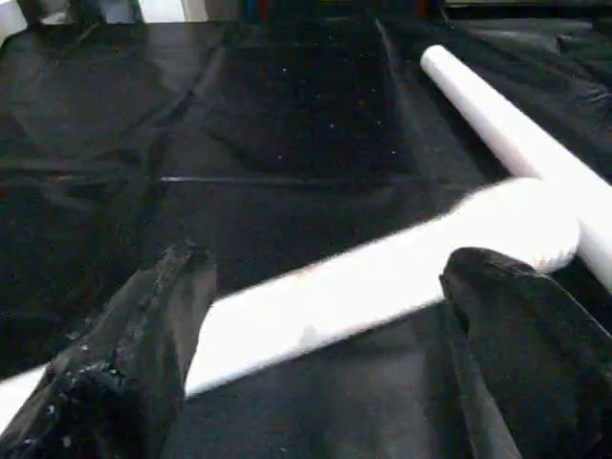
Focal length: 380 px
estimated 3D distance, the spot at pixel <32, 435> to the spot at pixel <586, 187>: 23 cm
far object the spot at pixel <32, 435> vs the spot at pixel <586, 187>: The spot at pixel <586, 187>
distance from camera to the spot at pixel <582, 291>: 19 cm
